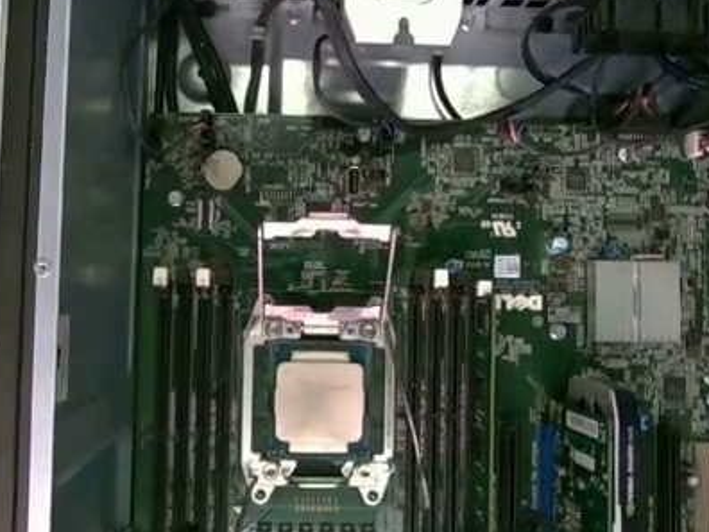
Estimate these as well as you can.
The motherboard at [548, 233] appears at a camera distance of 37 centimetres.
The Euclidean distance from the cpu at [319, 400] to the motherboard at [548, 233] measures 14 centimetres.
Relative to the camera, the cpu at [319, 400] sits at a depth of 35 centimetres.
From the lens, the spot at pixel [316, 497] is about 35 centimetres away.
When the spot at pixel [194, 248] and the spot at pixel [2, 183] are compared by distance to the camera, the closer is the spot at pixel [2, 183].
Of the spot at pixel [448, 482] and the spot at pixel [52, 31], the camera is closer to the spot at pixel [52, 31].
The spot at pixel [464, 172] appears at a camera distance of 37 centimetres.
